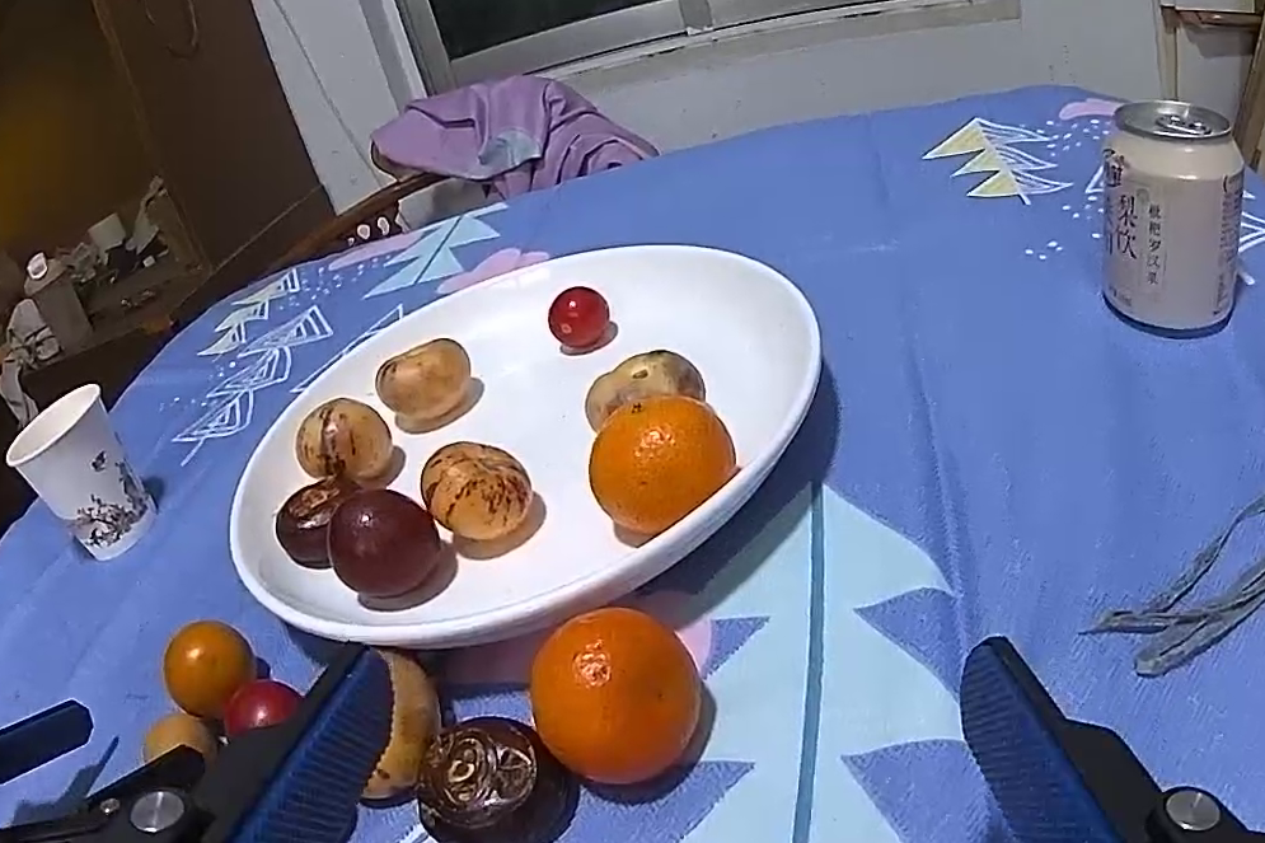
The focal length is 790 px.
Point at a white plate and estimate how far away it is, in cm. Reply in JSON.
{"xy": [707, 307], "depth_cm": 36.5}
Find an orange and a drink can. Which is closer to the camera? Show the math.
Orange: at (614, 684), depth ~ 18.3 cm
Drink can: at (1172, 157), depth ~ 25.0 cm
Comparison: 18.3 < 25.0
Closer: orange
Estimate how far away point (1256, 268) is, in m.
0.300
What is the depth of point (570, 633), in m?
0.194
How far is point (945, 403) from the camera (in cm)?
29.5
